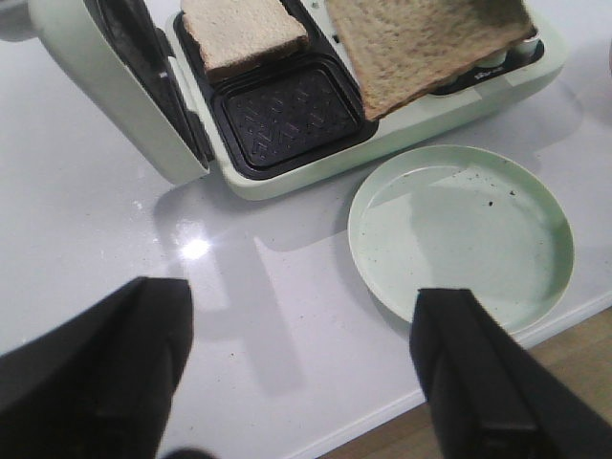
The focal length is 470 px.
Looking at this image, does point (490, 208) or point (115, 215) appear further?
point (115, 215)

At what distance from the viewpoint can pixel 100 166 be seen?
488mm

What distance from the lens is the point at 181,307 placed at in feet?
0.339

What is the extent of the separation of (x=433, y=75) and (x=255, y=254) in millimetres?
219

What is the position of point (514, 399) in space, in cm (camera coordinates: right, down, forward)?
(3.3, 3.0, 7.5)

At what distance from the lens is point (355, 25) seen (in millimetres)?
338

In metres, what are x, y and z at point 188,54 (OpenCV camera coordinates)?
(-0.118, -0.154, 0.473)

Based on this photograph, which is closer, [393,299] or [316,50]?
[393,299]

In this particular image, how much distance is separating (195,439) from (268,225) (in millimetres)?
185

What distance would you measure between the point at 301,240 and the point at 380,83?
6.60 inches

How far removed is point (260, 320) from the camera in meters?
0.393

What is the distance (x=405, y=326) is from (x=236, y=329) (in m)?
0.139

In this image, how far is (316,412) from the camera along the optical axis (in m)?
0.355

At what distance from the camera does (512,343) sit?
0.089 meters

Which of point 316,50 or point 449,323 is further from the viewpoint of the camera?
point 316,50

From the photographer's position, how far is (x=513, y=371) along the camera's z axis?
8.2 centimetres

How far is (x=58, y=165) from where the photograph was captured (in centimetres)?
49.3

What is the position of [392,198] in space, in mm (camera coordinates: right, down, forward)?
(80, -9, 437)

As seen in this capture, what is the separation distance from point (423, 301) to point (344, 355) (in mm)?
285

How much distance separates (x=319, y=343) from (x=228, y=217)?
0.148m

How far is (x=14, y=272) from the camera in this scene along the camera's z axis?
43.3 centimetres

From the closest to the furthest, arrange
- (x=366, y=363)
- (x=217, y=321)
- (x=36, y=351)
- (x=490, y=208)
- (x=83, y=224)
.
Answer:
(x=36, y=351), (x=366, y=363), (x=217, y=321), (x=490, y=208), (x=83, y=224)

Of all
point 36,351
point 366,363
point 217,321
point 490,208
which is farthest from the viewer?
point 490,208
